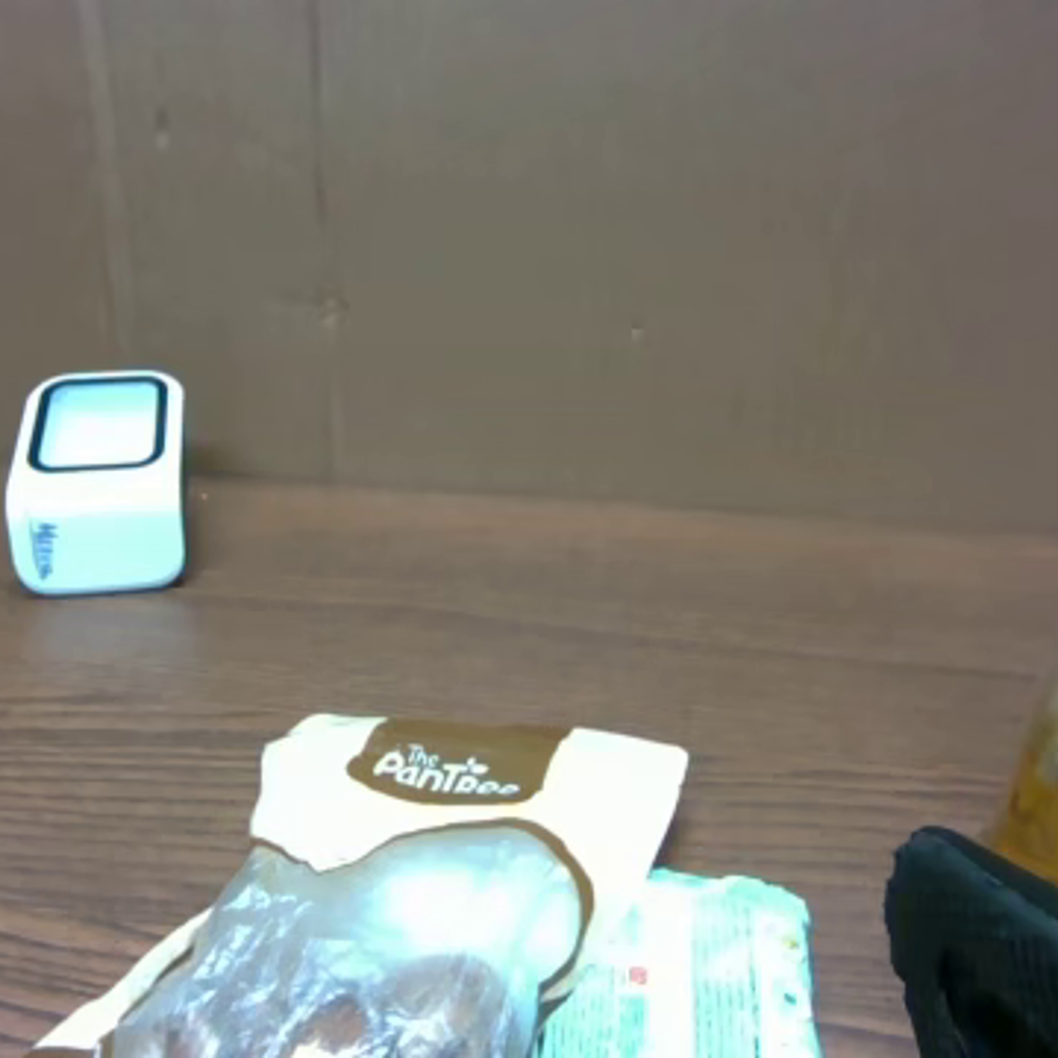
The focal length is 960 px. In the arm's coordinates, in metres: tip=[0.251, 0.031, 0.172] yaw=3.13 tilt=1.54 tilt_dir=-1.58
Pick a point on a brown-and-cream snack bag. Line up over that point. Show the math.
Brown-and-cream snack bag: at (427, 894)
Going straight down, the gripper lands: below the picture
Offset right in the picture ≈ -0.001 m
Offset up in the picture ≈ 0.128 m
Picture right, in the arm's axes = (cos(yaw), sin(yaw)) = (cos(3.13), sin(3.13)) = (-1.000, 0.012)
Picture up, in the arm's axes = (-sin(yaw), cos(yaw)) = (-0.012, -1.000)
Move = offset right · picture right + offset up · picture up = -0.001 · (-1.000, 0.012) + 0.128 · (-0.012, -1.000) = (-0.001, -0.128) m
New position = tip + move = (0.251, 0.031) + (-0.001, -0.128) = (0.250, -0.097) m
Length of the move = √((-0.001)² + (-0.128)²) = 0.128 m
Already lined up (within 0.02 m)? 0.128 ≥ 0.02, so no
